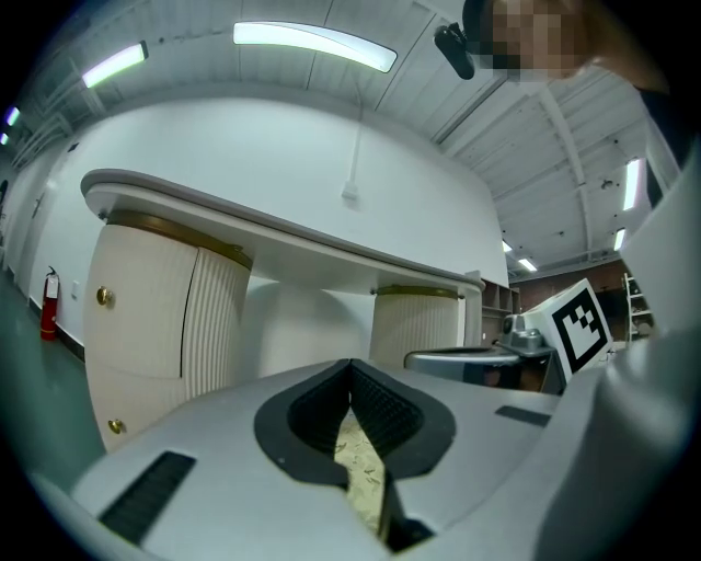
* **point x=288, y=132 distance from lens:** 84.6 cm
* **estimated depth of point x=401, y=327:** 43.0 cm
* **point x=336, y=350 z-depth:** 75.6 cm
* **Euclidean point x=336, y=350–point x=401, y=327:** 43.8 cm
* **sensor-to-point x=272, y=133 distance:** 80.6 cm
